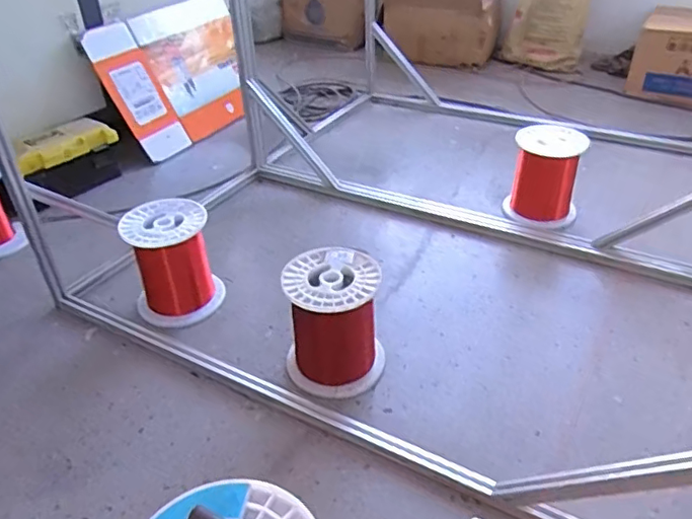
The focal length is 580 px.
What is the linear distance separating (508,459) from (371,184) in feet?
3.446

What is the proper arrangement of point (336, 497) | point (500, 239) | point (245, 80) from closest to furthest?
point (336, 497), point (500, 239), point (245, 80)

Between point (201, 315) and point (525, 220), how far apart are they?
958 millimetres

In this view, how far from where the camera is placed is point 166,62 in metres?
2.120

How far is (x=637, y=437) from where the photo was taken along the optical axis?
1.067 meters

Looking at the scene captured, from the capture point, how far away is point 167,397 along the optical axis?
1.188 meters

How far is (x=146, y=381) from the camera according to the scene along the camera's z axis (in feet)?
4.039

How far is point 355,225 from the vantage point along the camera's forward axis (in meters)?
1.699

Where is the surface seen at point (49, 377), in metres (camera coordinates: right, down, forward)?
(-0.647, 0.257, 1.264)

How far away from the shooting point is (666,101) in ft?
7.604

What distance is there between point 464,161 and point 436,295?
0.718m

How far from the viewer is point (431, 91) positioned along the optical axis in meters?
2.456

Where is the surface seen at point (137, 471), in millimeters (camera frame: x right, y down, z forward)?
(-381, 388, 1060)

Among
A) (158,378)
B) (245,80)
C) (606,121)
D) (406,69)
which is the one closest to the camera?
(158,378)

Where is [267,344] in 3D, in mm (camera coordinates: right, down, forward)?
(-175, 190, 1302)

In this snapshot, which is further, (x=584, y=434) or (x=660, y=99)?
(x=660, y=99)

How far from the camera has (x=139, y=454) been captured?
108.9cm

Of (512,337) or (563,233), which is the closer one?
(512,337)

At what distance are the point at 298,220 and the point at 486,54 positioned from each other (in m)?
1.541

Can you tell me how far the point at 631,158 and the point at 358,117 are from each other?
1.007 m

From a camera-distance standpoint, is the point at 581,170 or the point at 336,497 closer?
the point at 336,497

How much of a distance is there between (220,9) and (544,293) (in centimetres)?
171.5

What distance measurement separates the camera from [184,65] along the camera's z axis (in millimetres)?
2180
